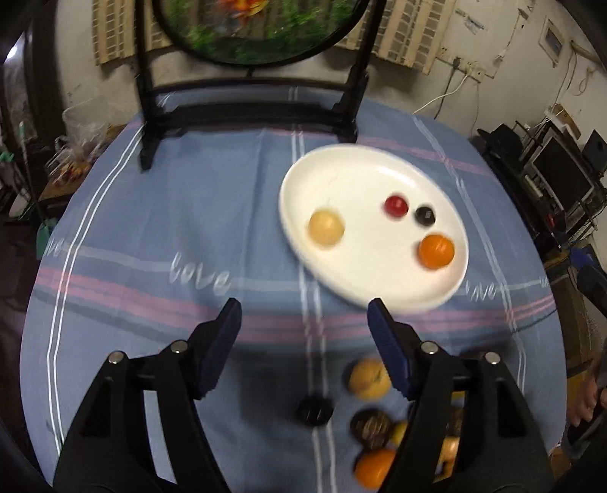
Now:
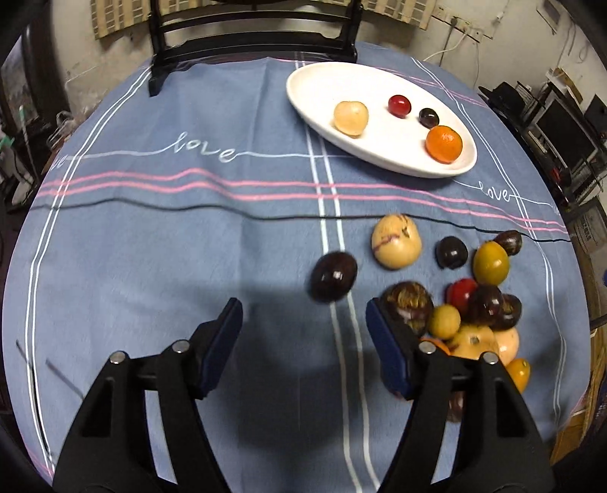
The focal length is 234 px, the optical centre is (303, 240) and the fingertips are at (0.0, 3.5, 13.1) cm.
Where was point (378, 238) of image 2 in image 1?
[353, 383]
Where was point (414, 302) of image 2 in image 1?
[377, 427]
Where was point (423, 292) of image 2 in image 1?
[386, 419]
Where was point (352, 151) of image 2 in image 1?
[340, 294]
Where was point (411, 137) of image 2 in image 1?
[404, 245]
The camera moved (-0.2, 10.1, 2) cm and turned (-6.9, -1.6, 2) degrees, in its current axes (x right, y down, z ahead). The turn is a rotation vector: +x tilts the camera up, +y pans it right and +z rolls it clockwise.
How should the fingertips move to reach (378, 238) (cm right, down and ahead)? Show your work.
Match in image 1: (353, 383)
Lens distortion: too large to triangulate
Depth by eye ≈ 15.9 cm
Right of the camera ≈ 5.3 cm
Down from the camera ≈ -0.2 cm
Offset = (right, down, depth) - fingertips = (5.3, -0.2, 15.9) - (0.0, 3.5, 13.1) = (5.3, -3.7, 2.8) cm
Would closing now pinch that exact spot? no
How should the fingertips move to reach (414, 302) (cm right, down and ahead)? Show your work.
Match in image 1: (377, 427)
Lens distortion: too large to triangulate
Depth by eye ≈ 14.1 cm
Right of the camera ≈ 7.5 cm
Down from the camera ≈ 4.2 cm
Offset = (right, down, depth) - fingertips = (7.5, 4.2, 14.1) - (0.0, 3.5, 13.1) = (7.5, 0.7, 1.0) cm
Would closing now pinch that exact spot? no
